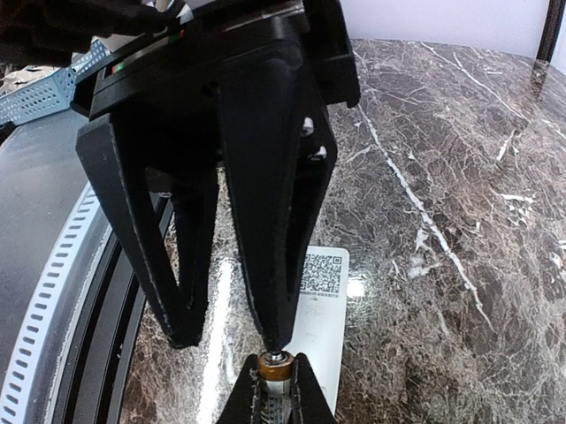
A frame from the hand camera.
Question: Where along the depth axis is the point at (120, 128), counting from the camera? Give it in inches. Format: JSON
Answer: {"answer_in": 3.2}

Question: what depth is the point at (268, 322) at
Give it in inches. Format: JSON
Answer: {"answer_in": 3.0}

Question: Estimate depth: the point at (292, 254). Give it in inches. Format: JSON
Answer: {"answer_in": 3.8}

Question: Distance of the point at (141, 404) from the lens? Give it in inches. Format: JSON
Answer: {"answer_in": 6.0}

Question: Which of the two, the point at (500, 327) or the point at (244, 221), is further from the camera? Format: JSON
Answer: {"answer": "point at (500, 327)"}

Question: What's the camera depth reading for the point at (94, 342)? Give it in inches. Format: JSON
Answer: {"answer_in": 7.2}

